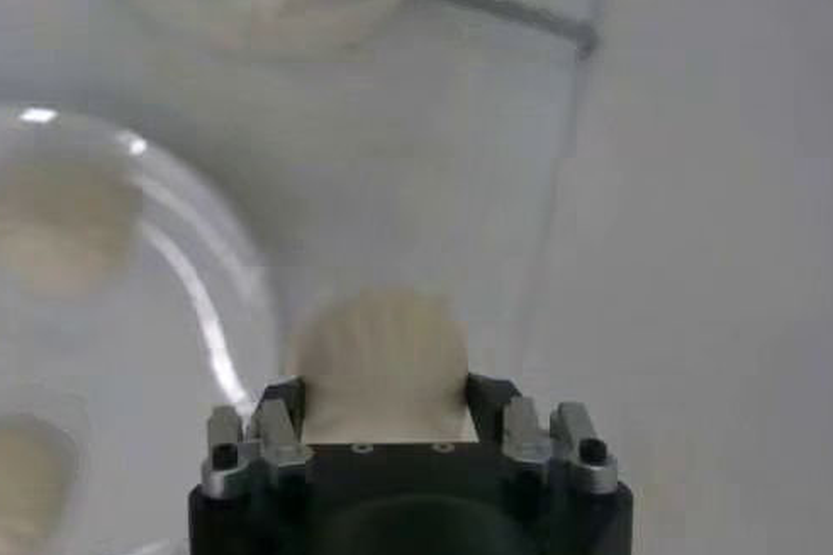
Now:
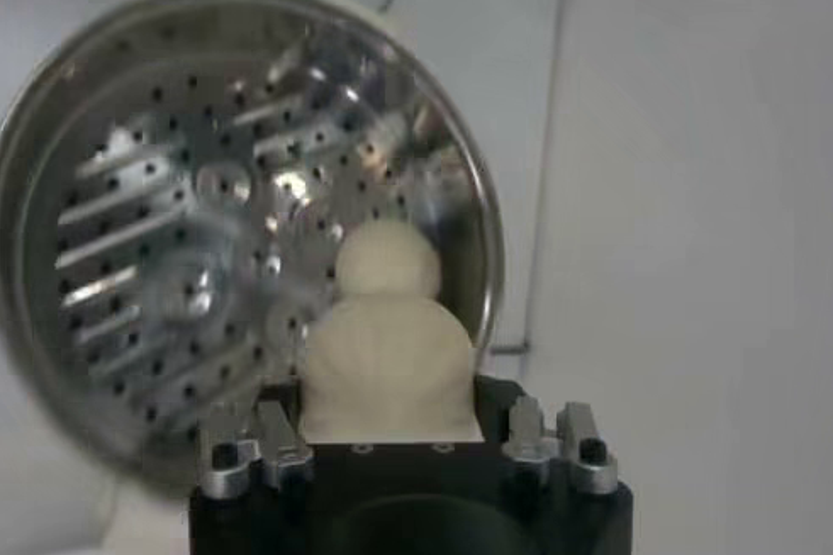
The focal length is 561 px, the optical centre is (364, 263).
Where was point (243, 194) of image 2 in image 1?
out of view
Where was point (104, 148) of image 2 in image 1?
out of view
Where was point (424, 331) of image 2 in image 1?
moved
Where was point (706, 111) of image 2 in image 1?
out of view
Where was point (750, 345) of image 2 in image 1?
out of view
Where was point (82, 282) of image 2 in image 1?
out of view
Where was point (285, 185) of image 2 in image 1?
out of view
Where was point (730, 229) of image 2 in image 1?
out of view
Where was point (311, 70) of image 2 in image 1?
out of view
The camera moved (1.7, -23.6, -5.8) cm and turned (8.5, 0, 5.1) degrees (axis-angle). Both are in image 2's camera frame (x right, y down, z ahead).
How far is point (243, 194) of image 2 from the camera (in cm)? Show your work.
In image 1: out of view, so can't triangulate
Estimated depth ~ 38.0 cm
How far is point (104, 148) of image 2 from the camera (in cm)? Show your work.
In image 1: out of view, so can't triangulate
Estimated depth ~ 34.9 cm
